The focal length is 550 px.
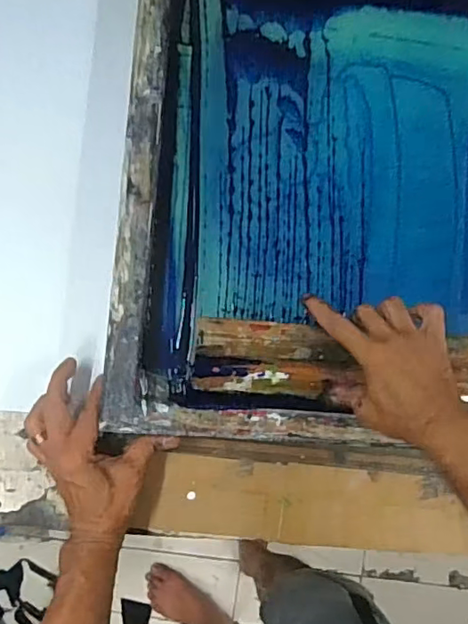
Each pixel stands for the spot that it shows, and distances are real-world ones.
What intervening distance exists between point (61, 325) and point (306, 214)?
0.27 m

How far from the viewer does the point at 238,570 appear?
1238 mm

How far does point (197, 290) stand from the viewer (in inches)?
21.67

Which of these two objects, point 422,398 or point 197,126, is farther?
point 197,126

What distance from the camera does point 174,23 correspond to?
1.948ft

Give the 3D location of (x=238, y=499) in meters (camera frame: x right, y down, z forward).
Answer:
(0.005, 0.187, 0.531)

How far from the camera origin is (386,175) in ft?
1.92

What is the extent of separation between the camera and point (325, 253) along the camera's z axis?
22.45 inches

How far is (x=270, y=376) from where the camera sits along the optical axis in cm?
50.7

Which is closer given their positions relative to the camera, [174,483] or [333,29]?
[174,483]

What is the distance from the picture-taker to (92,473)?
1.510ft

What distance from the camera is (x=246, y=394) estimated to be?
515 millimetres

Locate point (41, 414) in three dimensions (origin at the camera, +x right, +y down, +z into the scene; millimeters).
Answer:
(-170, 92, 485)

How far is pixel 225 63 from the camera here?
593mm

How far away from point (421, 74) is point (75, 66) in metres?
0.35

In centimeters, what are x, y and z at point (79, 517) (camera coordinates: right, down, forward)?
(-13.0, 17.4, 45.2)

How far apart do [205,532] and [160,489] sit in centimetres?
6.2

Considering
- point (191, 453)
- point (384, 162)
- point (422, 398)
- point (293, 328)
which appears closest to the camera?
point (422, 398)

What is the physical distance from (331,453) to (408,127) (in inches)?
13.60

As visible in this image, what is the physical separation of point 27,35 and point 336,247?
0.37 metres

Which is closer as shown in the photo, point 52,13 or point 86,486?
point 86,486

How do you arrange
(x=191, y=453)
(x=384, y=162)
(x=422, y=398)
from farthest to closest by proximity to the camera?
1. (x=384, y=162)
2. (x=191, y=453)
3. (x=422, y=398)

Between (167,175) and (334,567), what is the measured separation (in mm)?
1058
